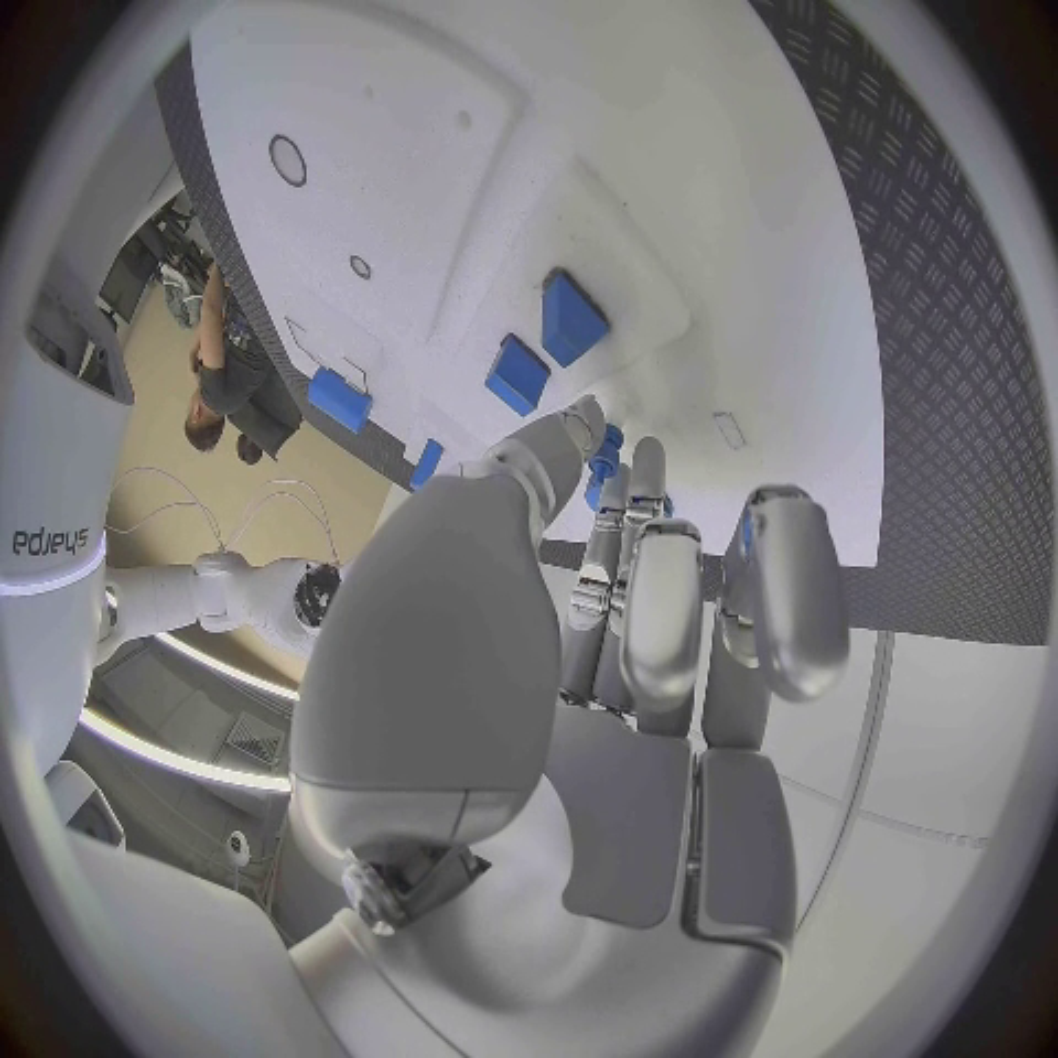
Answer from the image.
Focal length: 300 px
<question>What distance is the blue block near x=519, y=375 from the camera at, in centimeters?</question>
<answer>11.0 centimeters.</answer>
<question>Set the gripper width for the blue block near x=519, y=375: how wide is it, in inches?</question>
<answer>0.8 inches.</answer>
